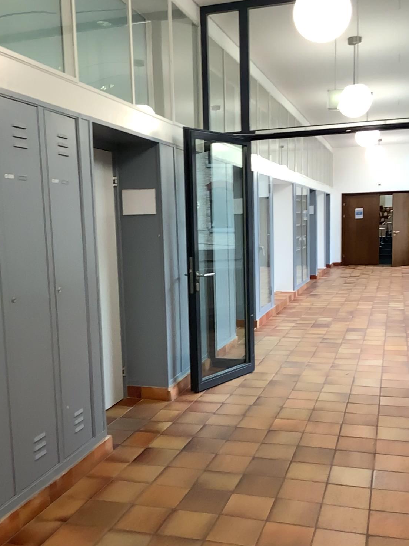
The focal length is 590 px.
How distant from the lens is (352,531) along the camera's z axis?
9.23 ft

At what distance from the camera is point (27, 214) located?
3.08 metres

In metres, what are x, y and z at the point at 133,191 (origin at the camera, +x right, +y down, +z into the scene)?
(-0.59, -0.66, 4.88)

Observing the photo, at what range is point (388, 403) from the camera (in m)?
4.67

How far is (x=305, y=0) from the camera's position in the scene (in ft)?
12.8

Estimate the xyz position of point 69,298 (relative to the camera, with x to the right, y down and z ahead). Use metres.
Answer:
(-0.80, 0.15, 3.50)

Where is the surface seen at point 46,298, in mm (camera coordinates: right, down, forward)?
(-864, 137, 3256)

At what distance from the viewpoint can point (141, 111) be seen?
14.5ft

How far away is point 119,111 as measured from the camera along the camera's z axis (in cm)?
402

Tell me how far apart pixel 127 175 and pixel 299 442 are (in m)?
2.47

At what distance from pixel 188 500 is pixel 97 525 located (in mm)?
507

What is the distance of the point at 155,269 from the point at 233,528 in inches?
99.3

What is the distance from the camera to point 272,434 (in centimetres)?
411

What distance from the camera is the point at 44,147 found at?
325 cm

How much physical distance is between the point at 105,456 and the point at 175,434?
0.57 meters

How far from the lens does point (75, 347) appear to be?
3.58m
